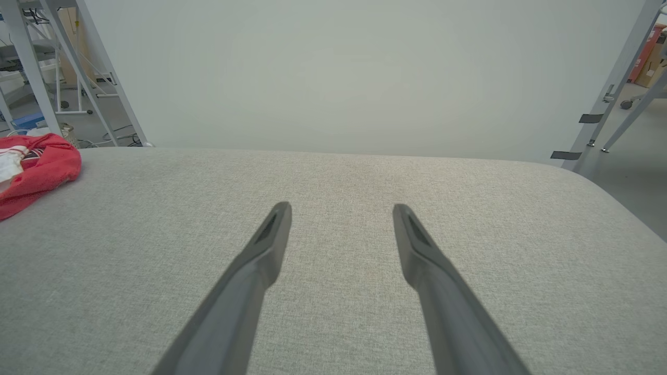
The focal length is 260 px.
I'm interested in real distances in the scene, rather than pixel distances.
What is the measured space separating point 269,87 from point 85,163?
0.399 metres

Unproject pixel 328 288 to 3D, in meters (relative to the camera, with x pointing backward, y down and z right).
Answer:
(-0.229, 0.092, -0.005)

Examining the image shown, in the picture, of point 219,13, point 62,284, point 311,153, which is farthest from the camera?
point 219,13

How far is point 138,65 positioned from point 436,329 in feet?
2.864

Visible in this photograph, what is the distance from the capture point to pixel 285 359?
18.5cm

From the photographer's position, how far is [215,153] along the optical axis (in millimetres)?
473

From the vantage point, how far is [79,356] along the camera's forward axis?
0.188 meters

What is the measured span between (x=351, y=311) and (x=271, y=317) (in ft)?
0.219

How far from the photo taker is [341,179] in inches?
14.80

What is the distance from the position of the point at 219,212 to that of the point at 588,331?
0.377 meters

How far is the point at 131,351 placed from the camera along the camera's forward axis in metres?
0.191

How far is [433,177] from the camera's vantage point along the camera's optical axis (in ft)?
1.248

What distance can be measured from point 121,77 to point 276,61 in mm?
466

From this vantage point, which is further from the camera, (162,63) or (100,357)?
(162,63)

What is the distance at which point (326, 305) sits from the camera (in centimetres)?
21.6

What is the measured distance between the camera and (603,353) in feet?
0.599

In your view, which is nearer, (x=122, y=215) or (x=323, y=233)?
(x=323, y=233)

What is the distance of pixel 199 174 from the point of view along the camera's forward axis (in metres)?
0.391

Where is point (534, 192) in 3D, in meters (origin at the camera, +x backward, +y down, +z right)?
(-0.350, 0.010, 0.281)

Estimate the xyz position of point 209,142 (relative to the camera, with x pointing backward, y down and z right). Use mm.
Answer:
(-758, -130, -371)

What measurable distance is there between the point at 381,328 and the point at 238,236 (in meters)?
0.173

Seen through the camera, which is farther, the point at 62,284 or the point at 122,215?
the point at 122,215

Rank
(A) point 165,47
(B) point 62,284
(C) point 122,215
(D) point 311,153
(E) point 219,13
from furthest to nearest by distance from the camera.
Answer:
(A) point 165,47, (E) point 219,13, (D) point 311,153, (C) point 122,215, (B) point 62,284
